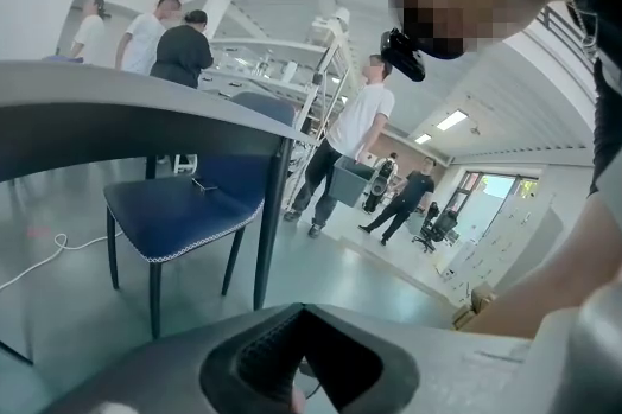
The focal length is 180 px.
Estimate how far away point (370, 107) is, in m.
1.100
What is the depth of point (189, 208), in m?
0.485
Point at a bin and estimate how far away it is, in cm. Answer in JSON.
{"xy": [351, 176], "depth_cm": 112.2}
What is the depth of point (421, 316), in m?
1.108
